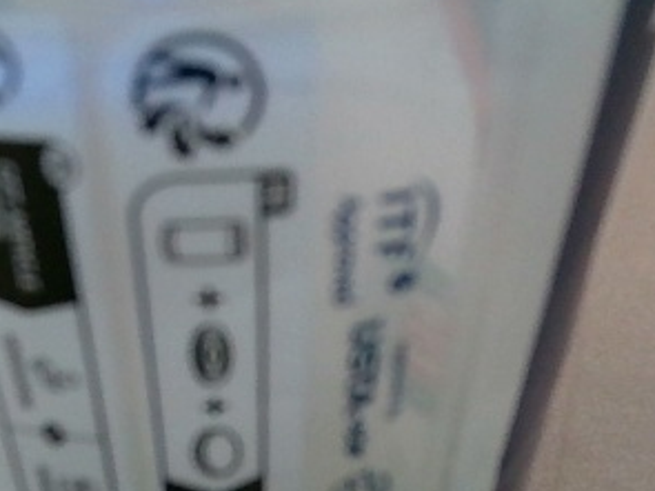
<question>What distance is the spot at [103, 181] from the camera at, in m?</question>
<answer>0.056 metres.</answer>
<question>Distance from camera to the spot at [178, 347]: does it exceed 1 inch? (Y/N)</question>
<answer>Y.</answer>
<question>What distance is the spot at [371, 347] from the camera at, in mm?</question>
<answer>66 millimetres.</answer>
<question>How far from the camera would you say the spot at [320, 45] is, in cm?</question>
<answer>5.4 centimetres.</answer>
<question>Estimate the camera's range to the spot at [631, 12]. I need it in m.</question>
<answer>0.065 metres.</answer>
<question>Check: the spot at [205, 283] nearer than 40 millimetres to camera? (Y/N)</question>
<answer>N.</answer>
